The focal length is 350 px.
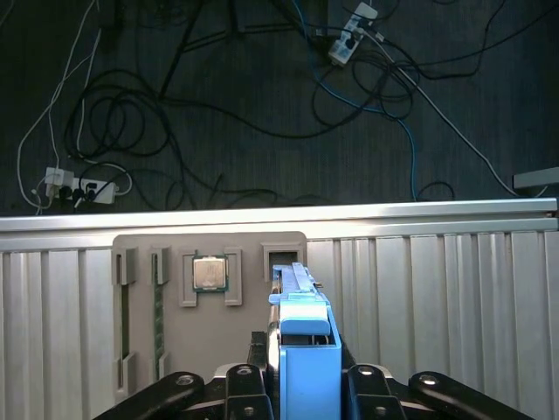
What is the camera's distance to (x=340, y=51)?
3.858 ft

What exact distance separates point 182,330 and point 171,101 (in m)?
0.994

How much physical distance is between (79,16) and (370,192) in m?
1.170

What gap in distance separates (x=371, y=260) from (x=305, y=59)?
0.996 metres

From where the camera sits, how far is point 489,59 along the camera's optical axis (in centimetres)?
120.2

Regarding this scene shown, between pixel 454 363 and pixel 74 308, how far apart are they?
0.418 m

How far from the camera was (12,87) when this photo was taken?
1.170 metres

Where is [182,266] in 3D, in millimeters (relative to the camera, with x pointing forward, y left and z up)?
(355, 100, -54)

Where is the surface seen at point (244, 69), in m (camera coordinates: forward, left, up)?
(1.183, 0.118, 0.495)

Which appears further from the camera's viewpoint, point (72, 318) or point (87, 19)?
point (87, 19)

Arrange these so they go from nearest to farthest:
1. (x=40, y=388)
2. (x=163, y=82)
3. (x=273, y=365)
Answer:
(x=273, y=365) → (x=40, y=388) → (x=163, y=82)

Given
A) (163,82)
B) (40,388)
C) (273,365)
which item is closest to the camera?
(273,365)

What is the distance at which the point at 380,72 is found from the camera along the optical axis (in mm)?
1195

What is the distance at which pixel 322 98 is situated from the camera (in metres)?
1.189

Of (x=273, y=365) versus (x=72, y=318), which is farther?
(x=72, y=318)

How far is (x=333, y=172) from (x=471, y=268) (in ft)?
2.710

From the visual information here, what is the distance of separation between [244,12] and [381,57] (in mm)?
500

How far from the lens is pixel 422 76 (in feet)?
3.925

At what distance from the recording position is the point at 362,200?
3.889ft

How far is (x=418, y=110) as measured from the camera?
119.5 centimetres

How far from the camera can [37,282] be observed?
364 millimetres

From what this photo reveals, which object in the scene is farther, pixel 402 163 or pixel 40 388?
pixel 402 163

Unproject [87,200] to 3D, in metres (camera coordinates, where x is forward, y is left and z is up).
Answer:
(1.151, 0.642, 0.044)
